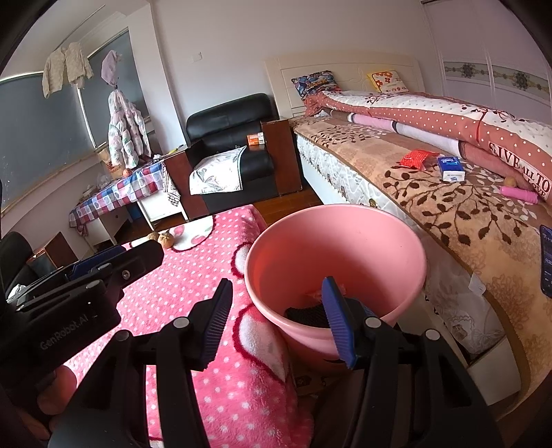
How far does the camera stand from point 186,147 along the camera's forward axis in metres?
1.439

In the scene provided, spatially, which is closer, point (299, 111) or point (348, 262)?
point (348, 262)

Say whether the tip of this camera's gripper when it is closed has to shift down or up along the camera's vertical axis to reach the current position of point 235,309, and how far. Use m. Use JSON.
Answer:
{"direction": "down", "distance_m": 0.063}

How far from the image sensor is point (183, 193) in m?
1.454

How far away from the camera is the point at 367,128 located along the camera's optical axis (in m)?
0.819

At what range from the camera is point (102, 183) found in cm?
161.3

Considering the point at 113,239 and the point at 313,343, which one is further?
the point at 113,239

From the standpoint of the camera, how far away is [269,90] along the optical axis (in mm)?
1728

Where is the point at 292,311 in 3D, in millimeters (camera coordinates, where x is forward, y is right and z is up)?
(356, 28, -149)

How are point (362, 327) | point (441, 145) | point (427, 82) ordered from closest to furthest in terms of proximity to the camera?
point (362, 327)
point (441, 145)
point (427, 82)

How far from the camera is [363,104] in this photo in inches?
33.34

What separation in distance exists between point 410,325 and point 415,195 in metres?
0.318

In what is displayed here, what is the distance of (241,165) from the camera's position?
4.535 ft

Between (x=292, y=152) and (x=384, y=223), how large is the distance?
121.5 cm

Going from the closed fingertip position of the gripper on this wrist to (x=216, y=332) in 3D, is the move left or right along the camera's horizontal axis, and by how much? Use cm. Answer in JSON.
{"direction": "left", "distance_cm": 2.8}

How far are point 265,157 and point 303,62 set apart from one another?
3.563ft

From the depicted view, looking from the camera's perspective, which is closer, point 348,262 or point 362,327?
point 362,327

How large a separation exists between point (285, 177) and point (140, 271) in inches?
56.68

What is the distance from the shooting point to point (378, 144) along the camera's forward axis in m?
0.605

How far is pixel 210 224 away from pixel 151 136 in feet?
6.404

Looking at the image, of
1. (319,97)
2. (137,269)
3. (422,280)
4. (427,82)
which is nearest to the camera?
(137,269)

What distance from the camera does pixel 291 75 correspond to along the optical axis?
1.562 m

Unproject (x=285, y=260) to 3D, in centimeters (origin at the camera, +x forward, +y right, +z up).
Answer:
(33.7, 1.3, -5.2)

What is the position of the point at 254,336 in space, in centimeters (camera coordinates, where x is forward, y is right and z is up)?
(20.4, -2.4, -11.7)

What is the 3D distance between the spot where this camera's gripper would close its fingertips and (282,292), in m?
0.219

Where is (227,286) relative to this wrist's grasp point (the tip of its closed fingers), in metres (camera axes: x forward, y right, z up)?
(-0.017, -0.029, 0.004)

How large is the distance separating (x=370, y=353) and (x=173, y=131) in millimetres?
2222
